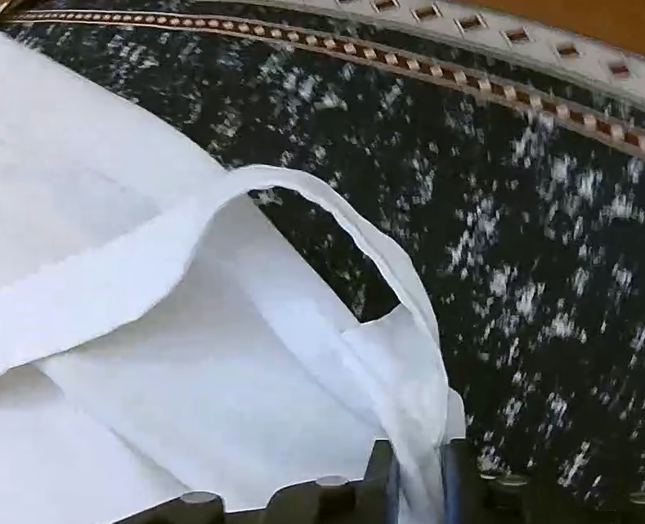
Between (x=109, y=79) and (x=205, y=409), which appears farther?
(x=109, y=79)

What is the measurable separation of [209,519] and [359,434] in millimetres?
80

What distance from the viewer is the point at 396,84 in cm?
23.5

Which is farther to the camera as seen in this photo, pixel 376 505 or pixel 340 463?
pixel 340 463

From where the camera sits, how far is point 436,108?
0.224 metres

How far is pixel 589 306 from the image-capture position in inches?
6.83

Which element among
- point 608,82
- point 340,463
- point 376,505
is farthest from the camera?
point 608,82

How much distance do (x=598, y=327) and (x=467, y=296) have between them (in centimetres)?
4.3

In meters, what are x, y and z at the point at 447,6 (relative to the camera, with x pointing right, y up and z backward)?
(0.051, 0.112, -0.246)

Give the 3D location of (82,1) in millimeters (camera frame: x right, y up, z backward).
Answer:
(-168, 179, -368)

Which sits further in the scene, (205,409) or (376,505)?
(205,409)

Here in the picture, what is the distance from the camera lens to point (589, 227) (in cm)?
18.4

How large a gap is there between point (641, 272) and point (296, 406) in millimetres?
113

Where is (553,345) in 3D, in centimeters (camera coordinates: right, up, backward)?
(7.0, -2.5, -17.3)

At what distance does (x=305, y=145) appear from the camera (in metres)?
0.238

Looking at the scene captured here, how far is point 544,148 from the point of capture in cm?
20.1

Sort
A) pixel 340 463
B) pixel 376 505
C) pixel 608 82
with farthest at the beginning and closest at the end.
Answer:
pixel 608 82, pixel 340 463, pixel 376 505

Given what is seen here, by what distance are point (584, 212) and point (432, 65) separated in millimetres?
89

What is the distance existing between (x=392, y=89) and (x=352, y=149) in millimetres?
31

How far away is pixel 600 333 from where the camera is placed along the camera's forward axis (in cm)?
16.9

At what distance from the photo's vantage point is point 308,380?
16.4 cm

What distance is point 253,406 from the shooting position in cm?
16.6
